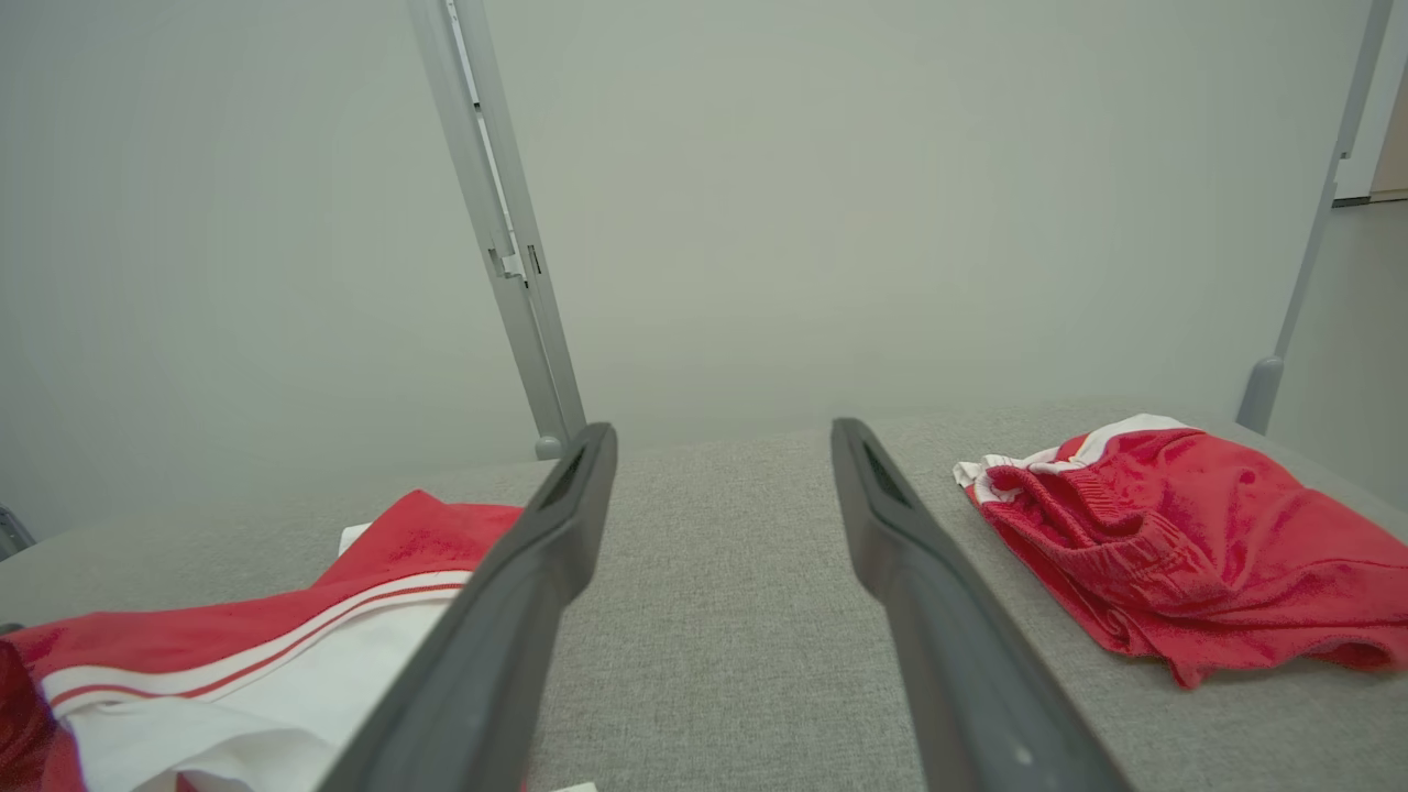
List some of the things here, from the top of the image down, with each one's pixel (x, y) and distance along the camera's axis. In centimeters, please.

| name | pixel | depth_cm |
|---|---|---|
| red white garment | [1196, 550] | 20.5 |
| red white garment | [265, 694] | 20.4 |

